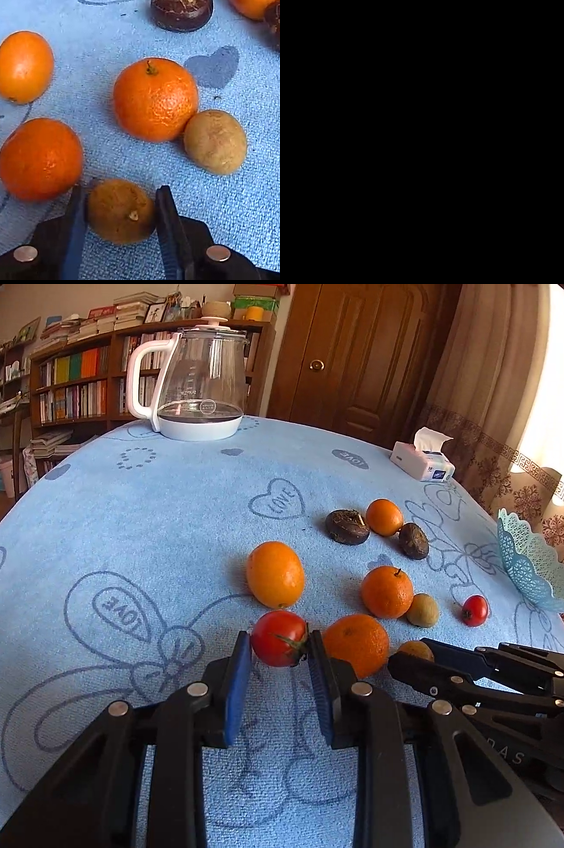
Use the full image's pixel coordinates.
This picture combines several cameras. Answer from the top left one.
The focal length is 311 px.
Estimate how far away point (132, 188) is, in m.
0.116
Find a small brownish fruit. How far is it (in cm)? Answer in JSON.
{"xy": [121, 211], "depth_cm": 11.0}
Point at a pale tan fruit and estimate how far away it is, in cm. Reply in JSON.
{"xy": [215, 142], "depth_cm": 11.7}
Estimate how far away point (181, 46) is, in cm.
18.5
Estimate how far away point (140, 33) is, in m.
0.200
